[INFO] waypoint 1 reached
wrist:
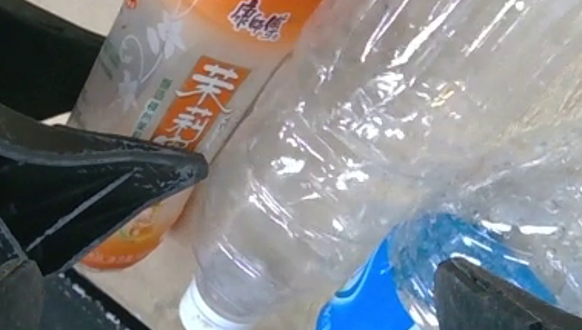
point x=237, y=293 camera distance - 9.3 in
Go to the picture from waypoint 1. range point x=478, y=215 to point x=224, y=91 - 3.8 in
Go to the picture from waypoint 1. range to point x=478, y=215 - 6.9 in
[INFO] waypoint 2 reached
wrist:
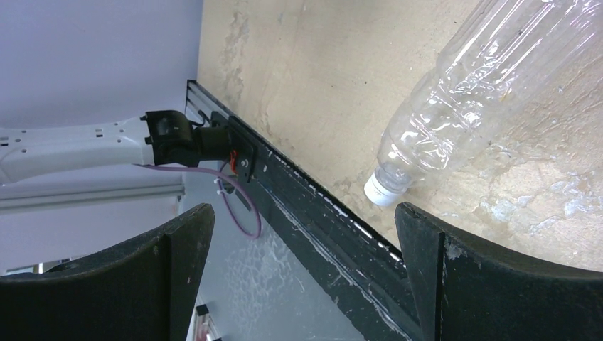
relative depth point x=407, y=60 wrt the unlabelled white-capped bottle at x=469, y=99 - 3.7 in
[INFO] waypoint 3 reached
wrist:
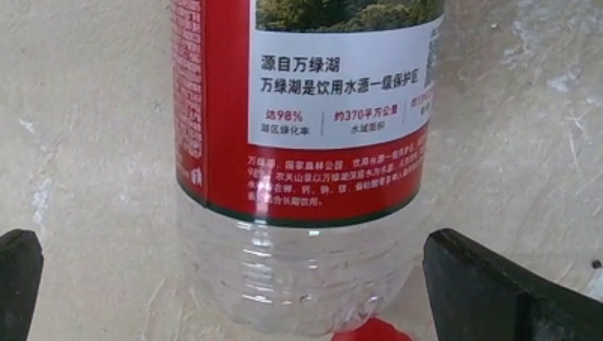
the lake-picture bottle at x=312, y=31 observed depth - 5.0 in
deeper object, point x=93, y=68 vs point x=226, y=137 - point x=93, y=68
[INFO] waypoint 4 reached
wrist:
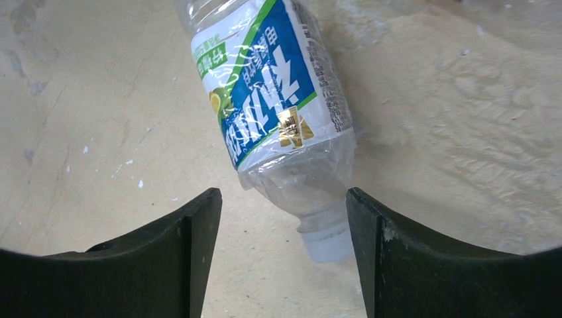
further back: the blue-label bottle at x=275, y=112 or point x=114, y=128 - point x=114, y=128
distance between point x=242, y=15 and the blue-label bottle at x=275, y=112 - 1.8 in
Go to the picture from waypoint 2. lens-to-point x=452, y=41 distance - 7.6 in
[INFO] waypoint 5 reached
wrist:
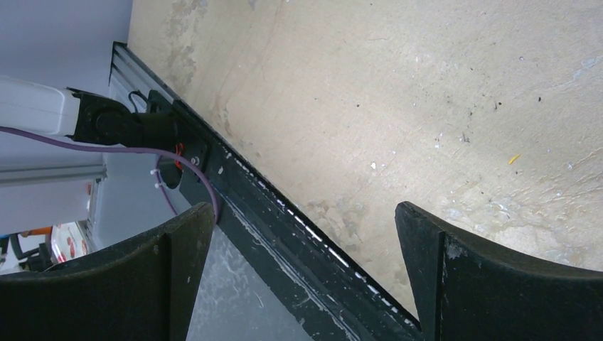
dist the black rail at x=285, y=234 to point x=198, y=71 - 11.0 in
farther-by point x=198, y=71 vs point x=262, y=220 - 2.4 in
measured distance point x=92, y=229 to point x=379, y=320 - 34.6 in
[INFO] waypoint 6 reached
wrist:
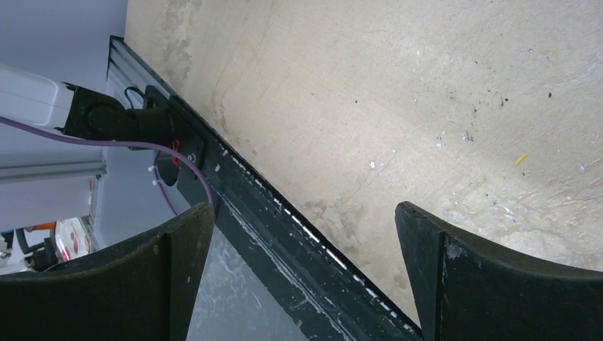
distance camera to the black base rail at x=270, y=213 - 14.7 in
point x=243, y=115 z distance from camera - 15.3 in
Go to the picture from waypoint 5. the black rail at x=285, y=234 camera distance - 14.7 in
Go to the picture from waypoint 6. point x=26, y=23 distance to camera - 20.5 in
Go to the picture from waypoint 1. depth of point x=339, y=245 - 8.3 in
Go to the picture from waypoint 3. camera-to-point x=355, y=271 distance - 6.1 in
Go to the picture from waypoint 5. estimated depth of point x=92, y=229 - 33.9 in
